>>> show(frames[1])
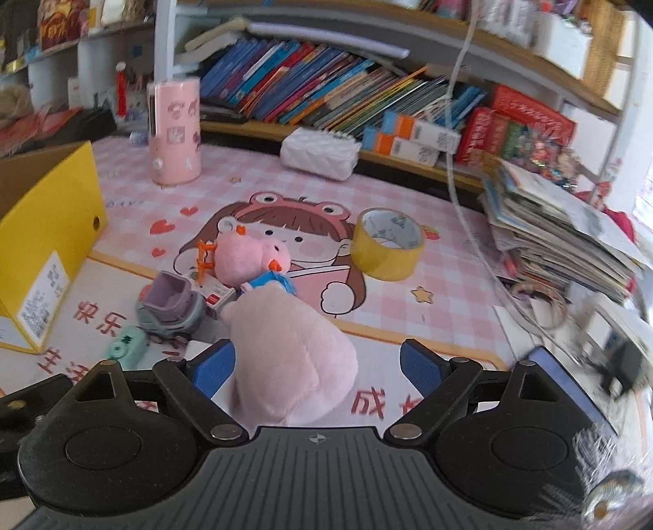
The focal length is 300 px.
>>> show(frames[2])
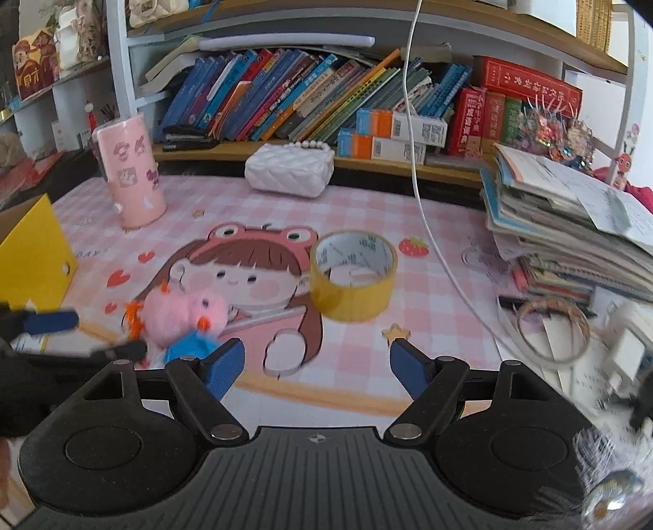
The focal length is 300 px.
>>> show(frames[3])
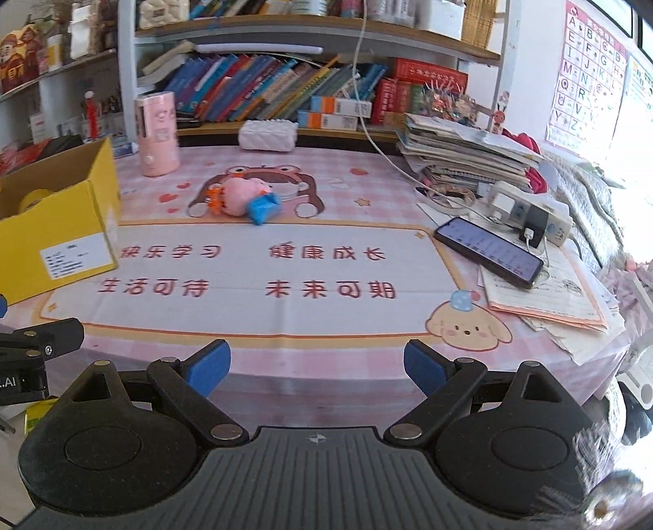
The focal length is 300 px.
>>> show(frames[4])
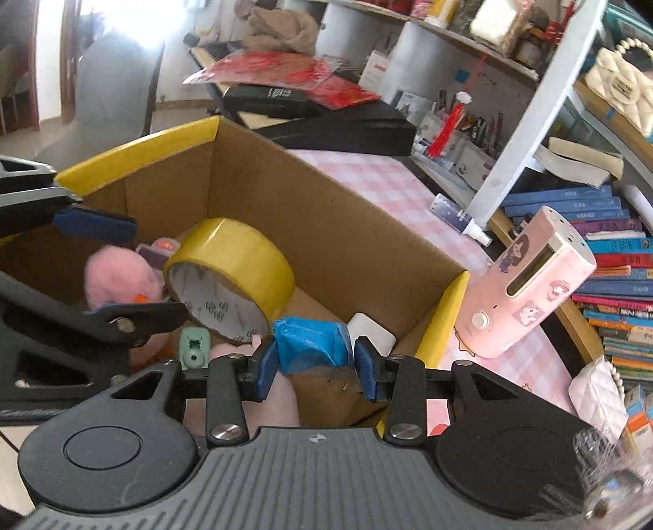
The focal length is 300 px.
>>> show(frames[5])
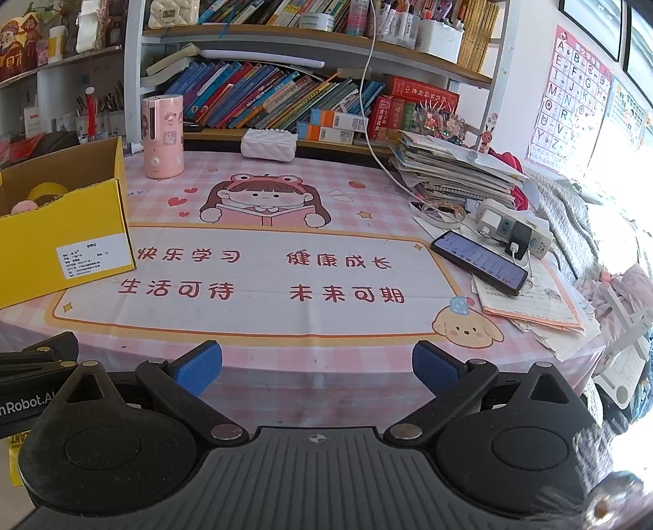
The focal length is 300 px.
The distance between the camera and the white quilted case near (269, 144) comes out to 614 millimetres.
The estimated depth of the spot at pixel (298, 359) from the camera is 262 millimetres.
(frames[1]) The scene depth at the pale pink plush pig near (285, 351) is 162 millimetres.
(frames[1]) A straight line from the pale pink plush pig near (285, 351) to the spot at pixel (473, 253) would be 339 millimetres long.
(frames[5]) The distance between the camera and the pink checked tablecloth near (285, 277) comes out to 346 millimetres.
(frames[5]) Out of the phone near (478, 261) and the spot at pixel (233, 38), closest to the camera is the phone near (478, 261).
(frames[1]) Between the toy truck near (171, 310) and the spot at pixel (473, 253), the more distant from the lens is the spot at pixel (473, 253).
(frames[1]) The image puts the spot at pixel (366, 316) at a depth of 280 millimetres.
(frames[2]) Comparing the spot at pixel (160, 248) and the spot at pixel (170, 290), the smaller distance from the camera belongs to the spot at pixel (170, 290).
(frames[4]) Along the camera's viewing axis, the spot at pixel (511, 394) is 66 millimetres out.
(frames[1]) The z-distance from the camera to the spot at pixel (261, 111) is 575 millimetres.
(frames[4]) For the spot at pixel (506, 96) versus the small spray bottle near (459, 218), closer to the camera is the small spray bottle near (459, 218).
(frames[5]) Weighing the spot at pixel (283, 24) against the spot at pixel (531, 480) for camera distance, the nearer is the spot at pixel (531, 480).
